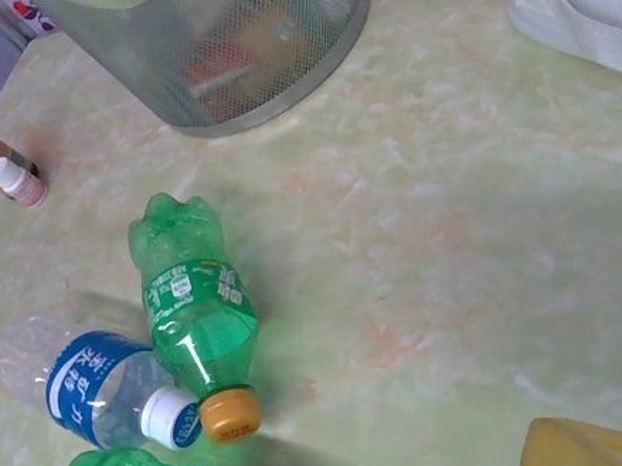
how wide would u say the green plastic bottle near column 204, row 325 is Looks like 5.8 cm.
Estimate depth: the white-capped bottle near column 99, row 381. The camera is 30.0 cm from the white-capped bottle near column 99, row 381.
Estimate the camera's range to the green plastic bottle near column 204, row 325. It's 29.4 cm away.
